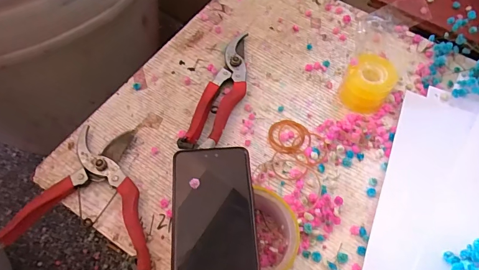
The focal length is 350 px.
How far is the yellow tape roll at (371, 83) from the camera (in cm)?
43.6
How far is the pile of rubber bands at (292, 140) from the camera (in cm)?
42.7
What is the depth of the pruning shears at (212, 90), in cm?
44.7
